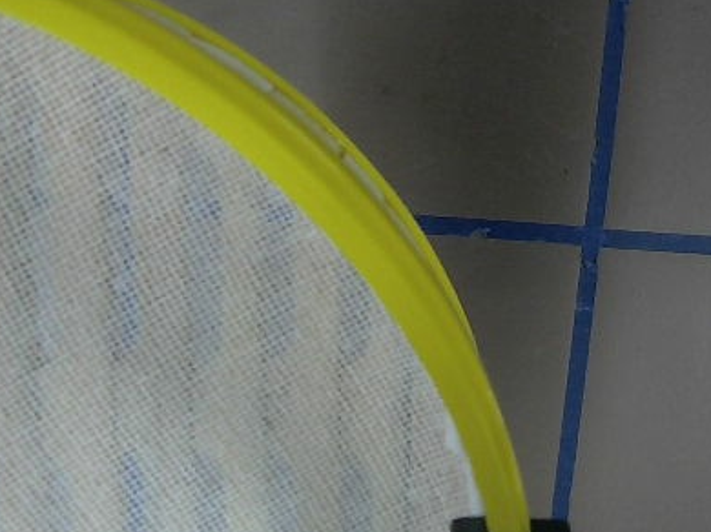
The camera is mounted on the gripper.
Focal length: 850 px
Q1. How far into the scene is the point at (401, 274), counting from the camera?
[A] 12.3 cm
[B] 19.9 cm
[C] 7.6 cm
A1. [A] 12.3 cm

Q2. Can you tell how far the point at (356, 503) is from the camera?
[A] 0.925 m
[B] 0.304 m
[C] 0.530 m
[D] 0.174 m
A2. [D] 0.174 m

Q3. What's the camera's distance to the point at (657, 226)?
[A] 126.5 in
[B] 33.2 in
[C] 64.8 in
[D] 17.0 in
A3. [D] 17.0 in

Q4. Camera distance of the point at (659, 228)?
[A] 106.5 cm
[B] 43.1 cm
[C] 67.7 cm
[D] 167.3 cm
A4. [B] 43.1 cm

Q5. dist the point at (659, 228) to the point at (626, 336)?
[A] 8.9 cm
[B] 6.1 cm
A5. [B] 6.1 cm

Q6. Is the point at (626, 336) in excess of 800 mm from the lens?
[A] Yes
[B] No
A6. [B] No

